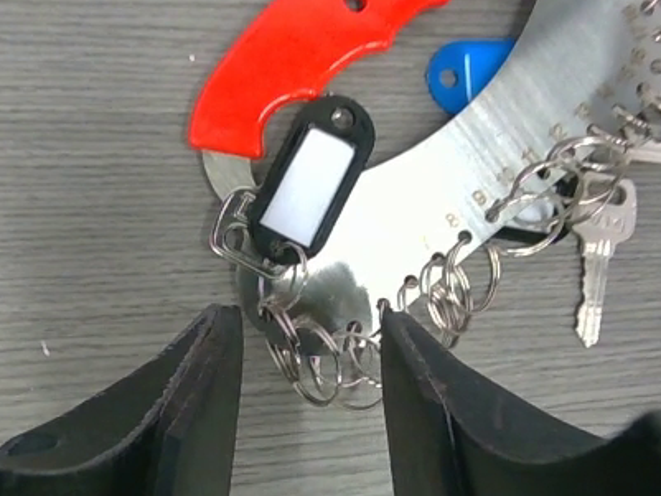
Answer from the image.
If the red handle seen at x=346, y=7 rolls and bumps the blue tag seen at x=464, y=65, does the blue tag seen at x=464, y=65 get pushed right or left as the camera sees it?
=> right
If I stand where the camera is, which way do I move my hand to go from the red handle to the blue tag seen at x=464, y=65, right or left?
=> right
